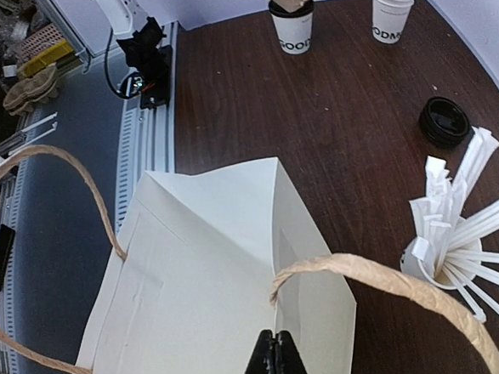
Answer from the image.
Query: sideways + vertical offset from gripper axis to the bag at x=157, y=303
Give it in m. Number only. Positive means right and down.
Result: -0.068, 0.035
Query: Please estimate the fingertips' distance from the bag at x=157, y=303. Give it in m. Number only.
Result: 0.092
